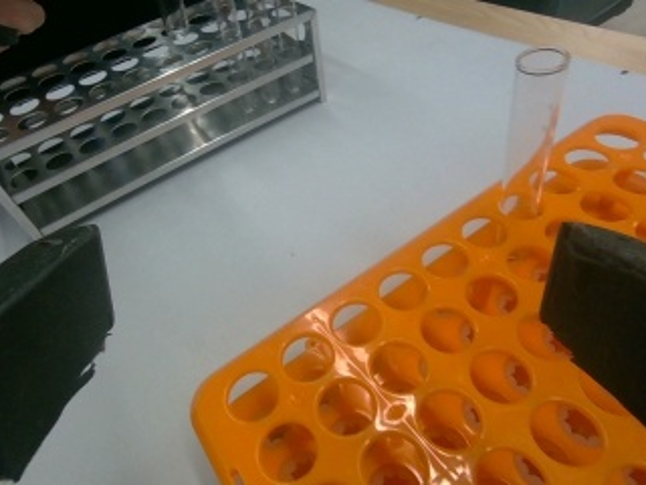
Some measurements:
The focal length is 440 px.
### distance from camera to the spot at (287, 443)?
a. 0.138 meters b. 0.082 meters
a

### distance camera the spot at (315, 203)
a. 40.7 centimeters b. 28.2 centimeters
b

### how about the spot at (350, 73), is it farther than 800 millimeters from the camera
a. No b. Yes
a

